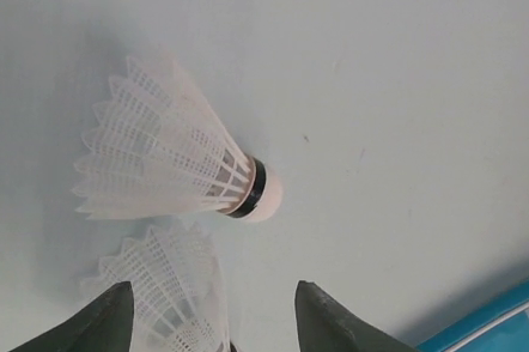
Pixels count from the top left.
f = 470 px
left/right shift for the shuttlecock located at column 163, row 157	left 2.2 centimetres
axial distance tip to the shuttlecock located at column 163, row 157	6.7 centimetres
